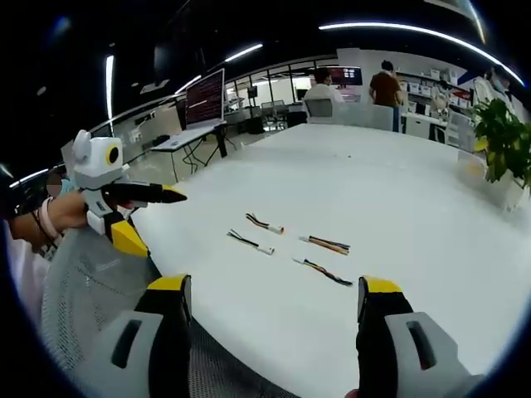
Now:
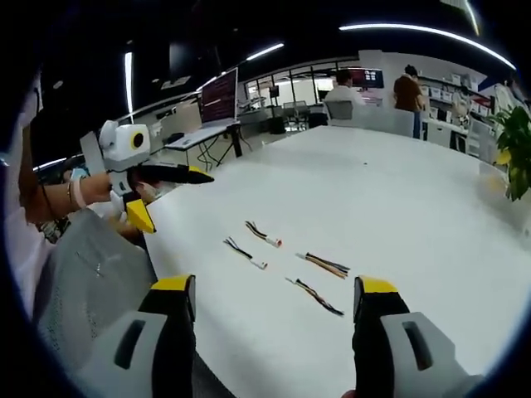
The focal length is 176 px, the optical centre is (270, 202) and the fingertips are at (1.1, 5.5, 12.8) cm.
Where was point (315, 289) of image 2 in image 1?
[323, 266]
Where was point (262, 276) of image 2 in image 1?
[270, 260]
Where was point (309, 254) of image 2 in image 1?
[312, 237]
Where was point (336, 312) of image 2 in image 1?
[345, 283]
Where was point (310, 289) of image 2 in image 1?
[319, 267]
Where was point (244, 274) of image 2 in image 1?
[251, 260]
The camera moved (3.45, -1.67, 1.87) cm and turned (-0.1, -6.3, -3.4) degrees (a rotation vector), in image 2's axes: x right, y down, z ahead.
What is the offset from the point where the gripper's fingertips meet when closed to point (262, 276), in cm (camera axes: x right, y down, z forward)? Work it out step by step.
Same point in image 1: (270, 260)
Lens distortion: small
With the camera's turn undone = (270, 260) rotated by (0.1, 6.3, 3.4) degrees = (286, 260)
Parallax in x = 286 − 262 = 24 px
Pixels from centre = 286 − 270 = 16 px
Depth = (focal length × move right − pixels from centre × move ahead) ÷ parallax = (176 × 3.45 − 16 × 1.87) ÷ 24 = (607.2 − 29.92) ÷ 24 = 577.28 ÷ 24 = 24.1 cm
Right of the camera ≈ -1.2 cm
Down from the camera ≈ 10.7 cm
From the fingertips = (right, down, depth) − fingertips = (-1.2, 10.7, 24.1) − (1.1, 5.5, 12.8) = (-2.3, 5.2, 11.3) cm
Would closing now pinch that exact spot? no
